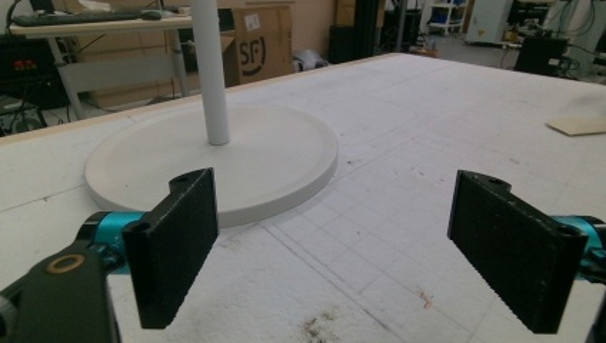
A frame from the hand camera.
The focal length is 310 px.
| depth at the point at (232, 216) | 7.7 inches |
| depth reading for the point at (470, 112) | 15.1 inches |
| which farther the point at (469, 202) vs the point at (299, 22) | the point at (299, 22) |
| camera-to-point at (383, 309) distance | 5.8 inches |
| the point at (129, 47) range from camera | 80.6 inches |
